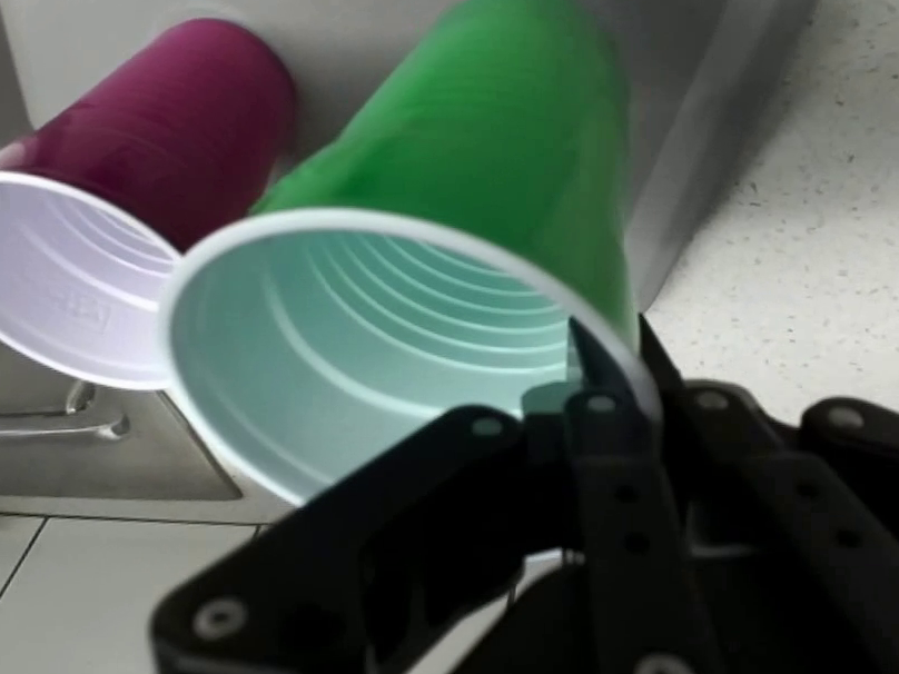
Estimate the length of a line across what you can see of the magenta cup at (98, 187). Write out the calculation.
Physical size ≈ 12.9 cm
Opposite edges: (17, 348), (181, 23)
Size in the image = √((181 - 17)² + (348 - 23)²) = 364 px
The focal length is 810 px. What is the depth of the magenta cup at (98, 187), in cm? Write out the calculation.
Distance from the camera = focal length × physical size / size in the image = 810 × 12.9 / 364 = 28.7 cm
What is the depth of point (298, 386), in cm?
18.7
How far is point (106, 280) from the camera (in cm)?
29.3
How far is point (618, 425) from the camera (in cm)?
11.9
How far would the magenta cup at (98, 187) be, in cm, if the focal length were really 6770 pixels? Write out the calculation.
Distance from the camera = focal length × physical size / size in the image = 6770 × 12.9 / 364 = 239.9 cm
